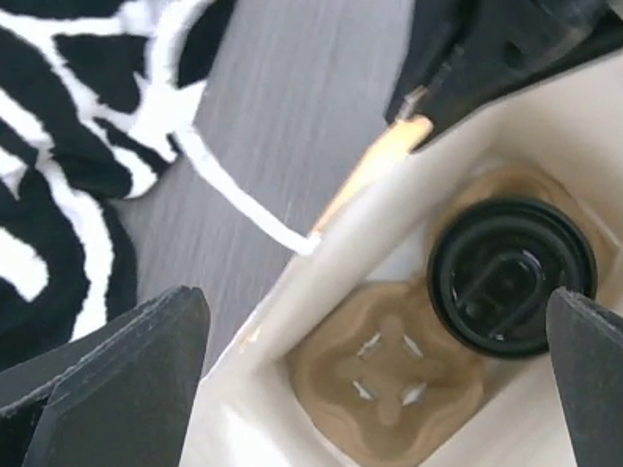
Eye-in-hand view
Question: How far away from the viewer does the spot at pixel (x=620, y=38) sit?
Answer: 16.0 centimeters

Question: Estimate the distance between the camera and the spot at pixel (x=125, y=151).
Answer: 45.7 centimeters

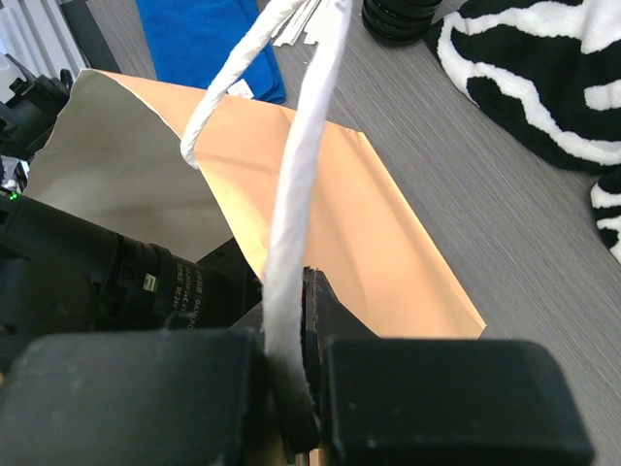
Question: How far away from the viewer does the spot at pixel (x=97, y=52) sit?
Answer: 52.8 centimeters

Question: Estimate the distance between the camera and the spot at pixel (x=366, y=99).
Answer: 47.2 centimeters

